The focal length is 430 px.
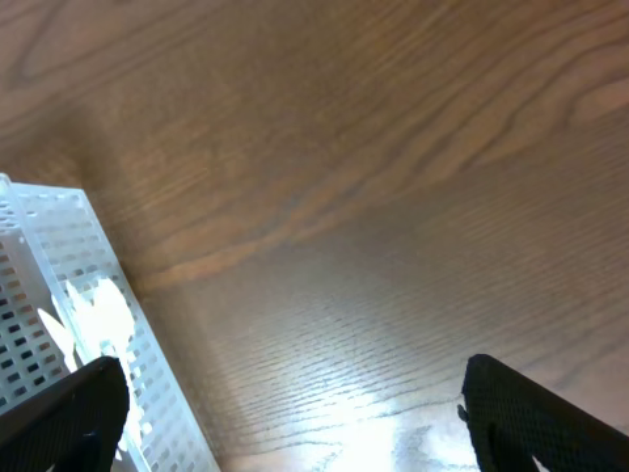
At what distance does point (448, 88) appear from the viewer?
1.038 feet

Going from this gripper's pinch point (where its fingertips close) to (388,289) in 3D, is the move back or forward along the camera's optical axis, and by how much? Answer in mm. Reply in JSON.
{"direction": "forward", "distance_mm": 247}

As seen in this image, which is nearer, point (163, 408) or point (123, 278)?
point (163, 408)

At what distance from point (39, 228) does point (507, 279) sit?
35.5 centimetres

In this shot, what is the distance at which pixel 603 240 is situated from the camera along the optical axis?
310mm

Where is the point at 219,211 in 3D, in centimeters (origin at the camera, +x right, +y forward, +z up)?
(-8.2, 36.0, 2.1)

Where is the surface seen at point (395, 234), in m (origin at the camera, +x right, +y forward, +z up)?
(0.062, 0.336, 0.002)

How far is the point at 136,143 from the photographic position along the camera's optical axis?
0.367m

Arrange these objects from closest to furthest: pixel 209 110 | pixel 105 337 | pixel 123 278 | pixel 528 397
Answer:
pixel 528 397
pixel 105 337
pixel 209 110
pixel 123 278

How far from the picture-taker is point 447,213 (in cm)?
32.7

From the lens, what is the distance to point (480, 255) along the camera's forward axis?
0.326 metres

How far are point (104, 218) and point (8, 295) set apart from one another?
11.8cm

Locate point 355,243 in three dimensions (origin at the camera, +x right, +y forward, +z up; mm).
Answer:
(32, 342, -6)

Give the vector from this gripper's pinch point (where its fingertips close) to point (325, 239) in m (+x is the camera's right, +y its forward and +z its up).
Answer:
(0.015, 0.252, 0.032)

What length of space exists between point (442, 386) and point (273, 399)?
142 millimetres

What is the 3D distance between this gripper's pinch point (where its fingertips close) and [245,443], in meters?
0.331

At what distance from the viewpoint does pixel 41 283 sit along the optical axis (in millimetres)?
395

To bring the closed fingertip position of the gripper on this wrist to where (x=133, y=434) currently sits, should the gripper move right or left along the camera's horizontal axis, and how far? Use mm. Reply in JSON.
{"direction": "left", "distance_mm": 130}

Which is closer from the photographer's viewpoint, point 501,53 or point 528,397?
point 528,397

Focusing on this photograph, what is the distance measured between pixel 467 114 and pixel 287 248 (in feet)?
0.558

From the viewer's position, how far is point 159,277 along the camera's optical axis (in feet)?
1.243

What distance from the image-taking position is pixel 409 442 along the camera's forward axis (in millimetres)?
354

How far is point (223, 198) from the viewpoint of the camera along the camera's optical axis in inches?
14.10

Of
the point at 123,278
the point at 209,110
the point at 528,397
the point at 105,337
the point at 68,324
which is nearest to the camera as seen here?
the point at 528,397

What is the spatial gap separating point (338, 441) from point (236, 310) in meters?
0.142

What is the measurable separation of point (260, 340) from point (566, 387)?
23.9 cm

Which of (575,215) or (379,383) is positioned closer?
(575,215)
